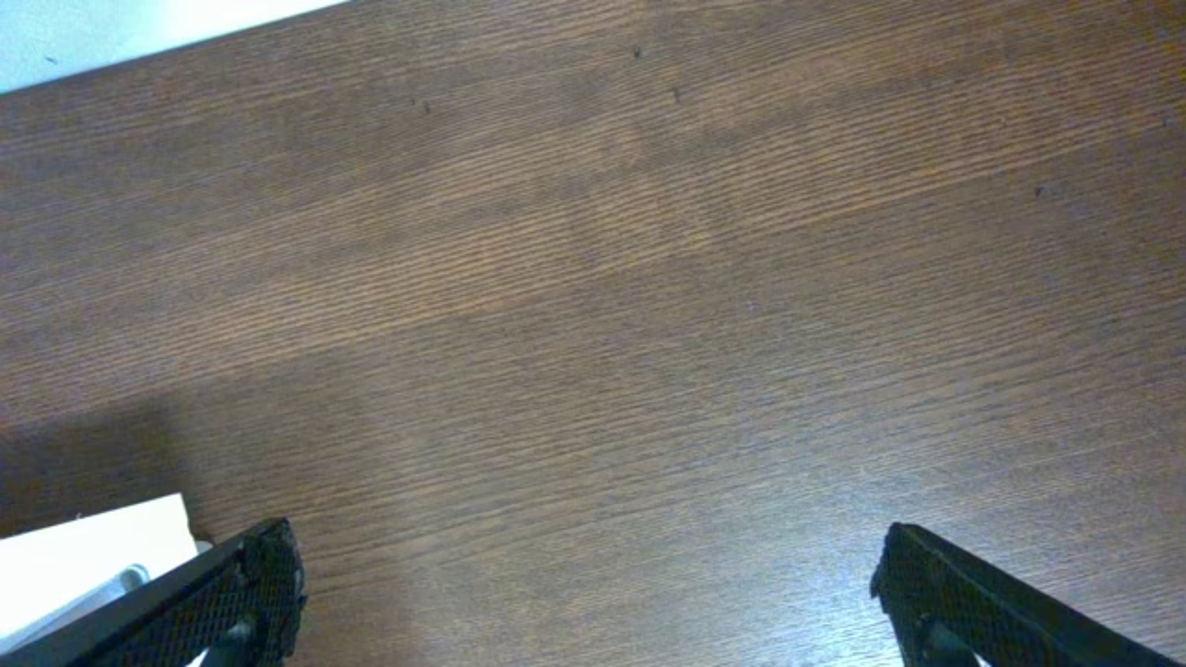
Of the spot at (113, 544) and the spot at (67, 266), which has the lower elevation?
The spot at (67, 266)
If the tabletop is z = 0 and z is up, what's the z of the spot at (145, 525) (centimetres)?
About 5.1 centimetres
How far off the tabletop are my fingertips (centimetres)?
About 16.9 centimetres
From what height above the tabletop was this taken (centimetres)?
About 26.4 centimetres
